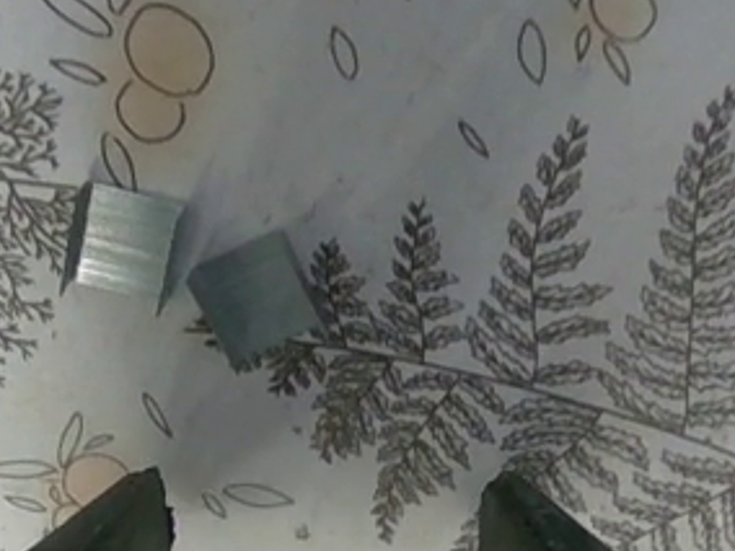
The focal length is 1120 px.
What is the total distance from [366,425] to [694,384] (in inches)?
1.70

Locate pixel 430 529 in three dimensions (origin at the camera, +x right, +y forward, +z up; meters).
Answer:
(0.009, 0.154, -0.035)

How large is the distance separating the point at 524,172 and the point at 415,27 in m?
0.02

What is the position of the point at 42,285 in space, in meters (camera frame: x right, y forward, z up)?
(-0.042, 0.142, -0.001)

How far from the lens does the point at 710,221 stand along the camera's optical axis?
139 mm

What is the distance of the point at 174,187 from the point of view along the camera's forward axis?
13.8 centimetres

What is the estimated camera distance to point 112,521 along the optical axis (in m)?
0.12

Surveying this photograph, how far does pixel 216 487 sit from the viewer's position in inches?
5.99

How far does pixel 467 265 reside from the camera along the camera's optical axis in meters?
0.14

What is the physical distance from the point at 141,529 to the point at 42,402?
3.2cm

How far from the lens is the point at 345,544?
155 mm

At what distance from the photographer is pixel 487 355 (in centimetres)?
14.5

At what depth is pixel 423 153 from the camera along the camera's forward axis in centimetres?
13.7

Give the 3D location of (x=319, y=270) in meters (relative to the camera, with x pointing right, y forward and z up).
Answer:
(-0.006, 0.142, 0.000)

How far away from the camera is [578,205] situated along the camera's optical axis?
139mm
